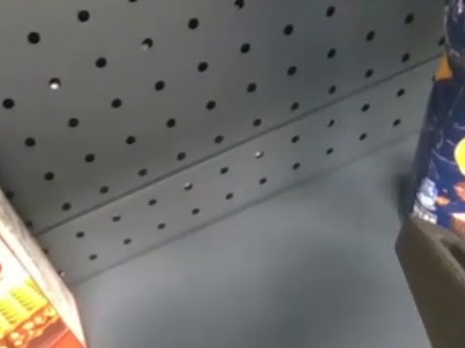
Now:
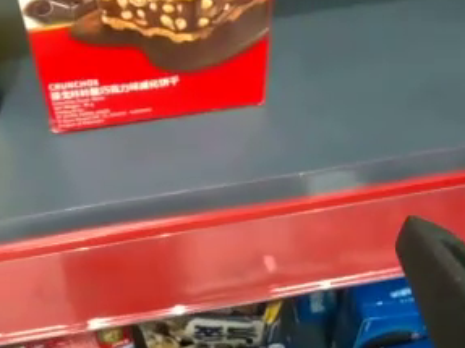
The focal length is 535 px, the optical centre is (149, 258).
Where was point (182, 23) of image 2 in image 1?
moved
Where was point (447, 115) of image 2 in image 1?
out of view
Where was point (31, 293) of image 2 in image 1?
out of view
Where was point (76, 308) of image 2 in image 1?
out of view
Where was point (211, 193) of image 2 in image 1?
out of view
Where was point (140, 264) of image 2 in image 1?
out of view
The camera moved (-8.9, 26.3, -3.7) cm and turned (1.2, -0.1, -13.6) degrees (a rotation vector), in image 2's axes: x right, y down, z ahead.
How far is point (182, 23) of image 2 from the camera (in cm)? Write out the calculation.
Match in image 1: it moved, so can't triangulate
Estimated depth ≈ 19.8 cm
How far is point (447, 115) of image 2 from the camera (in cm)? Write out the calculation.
Match in image 1: out of view, so can't triangulate
Estimated depth ≈ 22.2 cm
